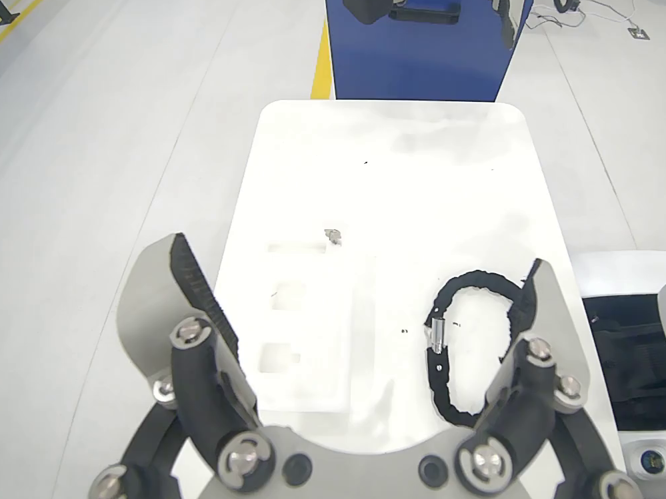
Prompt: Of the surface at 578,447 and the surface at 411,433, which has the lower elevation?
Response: It's the surface at 411,433.

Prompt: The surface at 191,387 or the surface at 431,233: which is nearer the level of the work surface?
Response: It's the surface at 431,233.

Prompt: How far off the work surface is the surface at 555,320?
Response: It's 39.5 centimeters up.

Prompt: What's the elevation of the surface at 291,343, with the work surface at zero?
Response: It's 2.8 centimeters up.

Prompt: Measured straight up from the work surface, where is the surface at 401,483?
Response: It's 41.4 centimeters up.

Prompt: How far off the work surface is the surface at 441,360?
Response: Its height is 1.9 centimeters.

